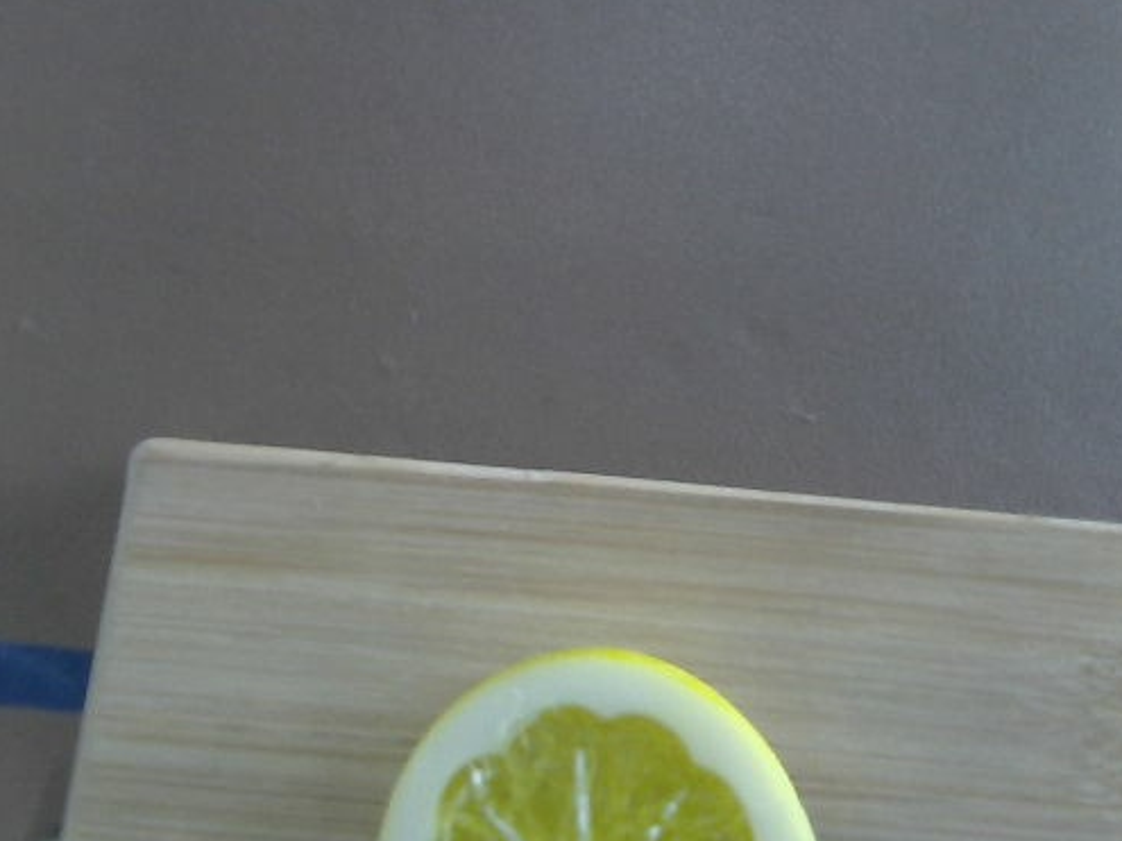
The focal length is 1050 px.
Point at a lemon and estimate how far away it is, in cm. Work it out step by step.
Pixel: (592, 771)
Edges: (404, 771), (783, 771)
Span in the image = 783 - 404 = 379 px
True span ~ 4.5 cm
Depth = focal length * true span / span in the image = 1050 * 4.5 / 379 = 12.5 cm
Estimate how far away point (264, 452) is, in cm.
17.1
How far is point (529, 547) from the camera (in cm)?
16.7
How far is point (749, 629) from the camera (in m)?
0.164
